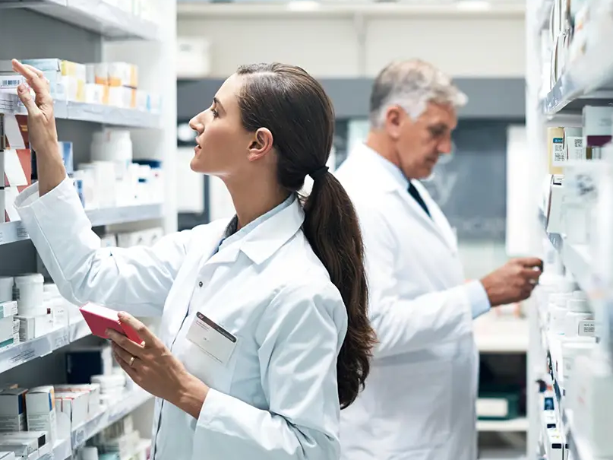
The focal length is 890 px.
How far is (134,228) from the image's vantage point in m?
3.52

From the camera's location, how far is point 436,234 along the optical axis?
3267 mm

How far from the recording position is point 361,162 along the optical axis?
3314 mm

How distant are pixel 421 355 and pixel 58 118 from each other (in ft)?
4.87

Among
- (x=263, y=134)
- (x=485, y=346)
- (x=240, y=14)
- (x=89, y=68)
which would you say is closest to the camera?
(x=263, y=134)

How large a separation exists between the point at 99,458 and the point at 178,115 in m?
2.16

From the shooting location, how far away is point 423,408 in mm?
3051

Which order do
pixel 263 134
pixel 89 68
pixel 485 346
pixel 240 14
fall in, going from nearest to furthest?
pixel 263 134 < pixel 89 68 < pixel 485 346 < pixel 240 14

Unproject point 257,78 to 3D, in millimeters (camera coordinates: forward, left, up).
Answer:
(2209, 121, 373)

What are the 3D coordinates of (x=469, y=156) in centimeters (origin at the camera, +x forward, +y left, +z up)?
(492, -91, 41)

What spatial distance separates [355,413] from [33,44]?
5.35 ft

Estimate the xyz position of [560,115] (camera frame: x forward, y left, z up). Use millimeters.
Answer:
(2462, -714, 322)

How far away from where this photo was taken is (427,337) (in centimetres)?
293

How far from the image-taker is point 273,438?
6.44 ft

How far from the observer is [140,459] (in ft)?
10.6

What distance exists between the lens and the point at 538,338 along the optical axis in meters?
3.52

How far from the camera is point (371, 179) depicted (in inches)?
127

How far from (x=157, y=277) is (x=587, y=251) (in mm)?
1401

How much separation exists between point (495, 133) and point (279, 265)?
3.07 meters

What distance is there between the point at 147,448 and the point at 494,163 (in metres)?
2.55

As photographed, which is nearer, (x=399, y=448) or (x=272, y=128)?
(x=272, y=128)

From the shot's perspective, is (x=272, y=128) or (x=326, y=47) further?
(x=326, y=47)
